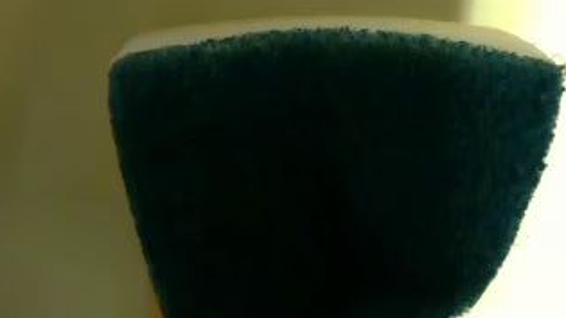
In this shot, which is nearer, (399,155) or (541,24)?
(399,155)

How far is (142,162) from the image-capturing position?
0.250 feet

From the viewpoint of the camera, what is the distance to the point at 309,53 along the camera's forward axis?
0.245ft

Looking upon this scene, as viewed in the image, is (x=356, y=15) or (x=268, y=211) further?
(x=356, y=15)

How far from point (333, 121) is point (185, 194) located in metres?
0.021

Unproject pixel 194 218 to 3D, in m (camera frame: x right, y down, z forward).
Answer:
(-0.012, 0.008, 0.077)

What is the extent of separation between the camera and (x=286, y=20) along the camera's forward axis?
0.310 ft

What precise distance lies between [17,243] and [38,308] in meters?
0.011

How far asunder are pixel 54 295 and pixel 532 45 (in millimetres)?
92

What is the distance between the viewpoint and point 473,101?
3.07 inches

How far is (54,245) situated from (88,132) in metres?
0.019

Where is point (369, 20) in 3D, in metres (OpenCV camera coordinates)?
(0.014, -0.023, 0.097)

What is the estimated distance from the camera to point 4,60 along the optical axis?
0.083m

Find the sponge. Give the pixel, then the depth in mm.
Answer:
[336, 178], 77 mm

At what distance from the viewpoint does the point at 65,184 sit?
91 millimetres

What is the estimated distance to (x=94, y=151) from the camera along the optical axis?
9.2cm

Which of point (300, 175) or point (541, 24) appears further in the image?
point (541, 24)

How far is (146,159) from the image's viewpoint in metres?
0.076
